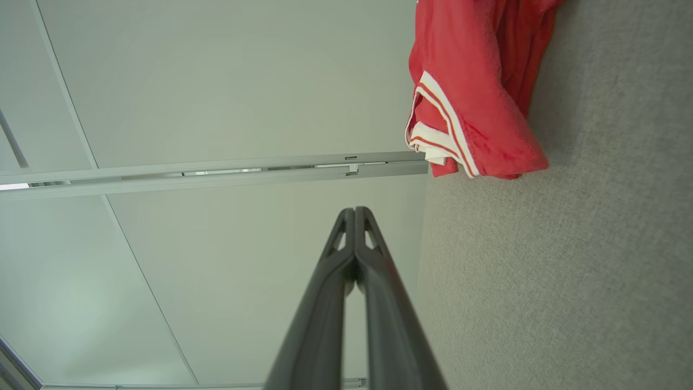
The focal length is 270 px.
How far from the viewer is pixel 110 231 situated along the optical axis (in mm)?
527

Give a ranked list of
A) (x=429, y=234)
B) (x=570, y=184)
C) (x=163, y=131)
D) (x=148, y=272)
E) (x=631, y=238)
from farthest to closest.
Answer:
(x=148, y=272) > (x=163, y=131) > (x=429, y=234) > (x=570, y=184) > (x=631, y=238)

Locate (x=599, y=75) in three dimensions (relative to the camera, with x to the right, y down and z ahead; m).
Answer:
(0.114, -0.053, 0.114)

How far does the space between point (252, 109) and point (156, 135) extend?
0.17m

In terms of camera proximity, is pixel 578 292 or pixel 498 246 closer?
pixel 578 292

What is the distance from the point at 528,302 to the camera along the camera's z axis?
17.3 cm

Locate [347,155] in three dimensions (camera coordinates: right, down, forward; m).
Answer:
(0.004, -0.068, 0.487)

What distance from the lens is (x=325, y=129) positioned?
1.533ft

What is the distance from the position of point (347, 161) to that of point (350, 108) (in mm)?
94

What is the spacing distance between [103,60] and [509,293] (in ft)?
2.02

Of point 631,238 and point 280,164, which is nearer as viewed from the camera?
point 631,238

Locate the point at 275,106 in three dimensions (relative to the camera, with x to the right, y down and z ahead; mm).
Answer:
(-117, -144, 448)

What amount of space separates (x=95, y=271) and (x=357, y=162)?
2.025ft

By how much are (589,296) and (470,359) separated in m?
0.18

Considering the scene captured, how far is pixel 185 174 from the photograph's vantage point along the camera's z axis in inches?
19.12

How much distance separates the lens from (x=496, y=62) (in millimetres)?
130

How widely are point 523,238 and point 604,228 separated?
0.180 ft

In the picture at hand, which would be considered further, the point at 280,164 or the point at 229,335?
the point at 229,335

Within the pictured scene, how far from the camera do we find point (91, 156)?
1.518 ft

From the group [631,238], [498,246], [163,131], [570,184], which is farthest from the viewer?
[163,131]

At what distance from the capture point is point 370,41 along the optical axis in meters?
0.42

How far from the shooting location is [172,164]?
475 millimetres

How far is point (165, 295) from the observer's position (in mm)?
594
